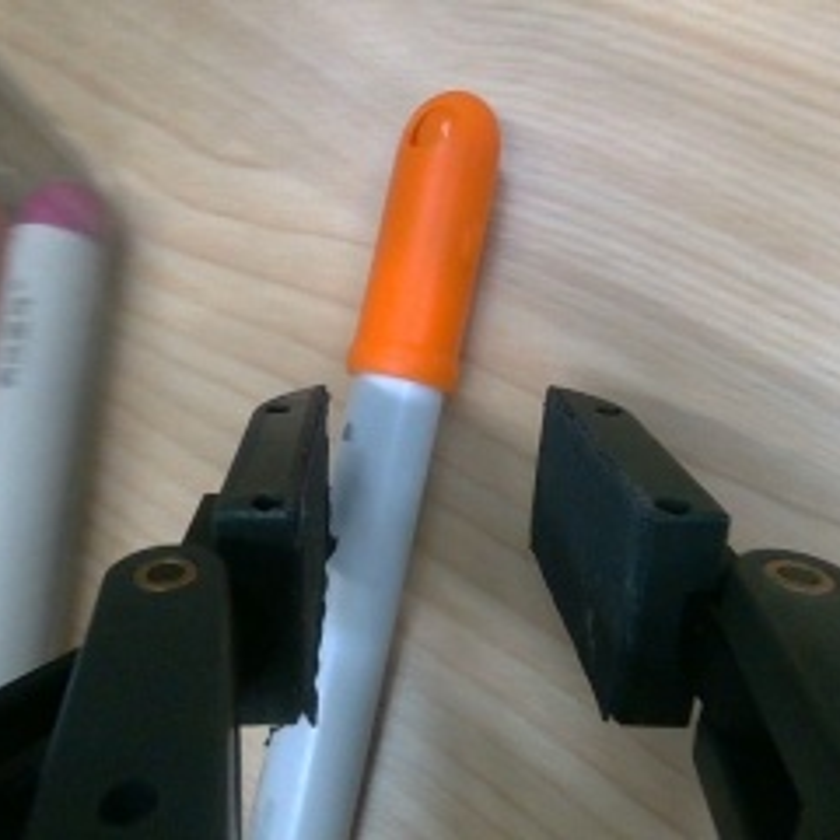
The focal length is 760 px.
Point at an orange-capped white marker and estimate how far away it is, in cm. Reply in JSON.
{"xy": [428, 243], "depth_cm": 11.7}
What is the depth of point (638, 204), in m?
0.124
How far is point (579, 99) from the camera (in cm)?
12.8
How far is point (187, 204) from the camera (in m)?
0.141
